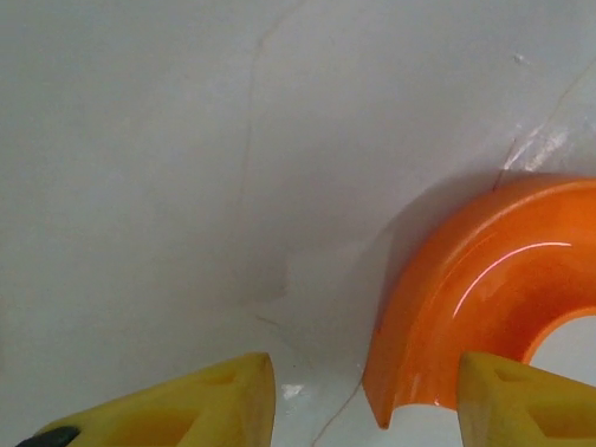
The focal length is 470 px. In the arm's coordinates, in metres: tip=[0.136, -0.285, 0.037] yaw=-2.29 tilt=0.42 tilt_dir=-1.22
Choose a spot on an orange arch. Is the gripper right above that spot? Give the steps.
Orange arch: pixel (511, 274)
Spot straight below the gripper: (347, 338)
Offset right in the picture ≈ 0.038 m
Offset up in the picture ≈ 0.016 m
Picture right, in the arm's axes = (cos(yaw), sin(yaw)) = (cos(-2.29), sin(-2.29)) = (-0.659, -0.752)
Picture up, in the arm's axes = (-sin(yaw), cos(yaw)) = (0.752, -0.659)
Move = offset right · picture right + offset up · picture up = 0.038 · (-0.659, -0.752) + 0.016 · (0.752, -0.659) = (-0.013, -0.039) m
Goal = tip + move = (0.136, -0.285) + (-0.013, -0.039) = (0.123, -0.324) m
Length of the move = √((-0.013)² + (-0.039)²) = 0.041 m
Lined up (within 0.02 m)? 0.041 ≥ 0.02, so no
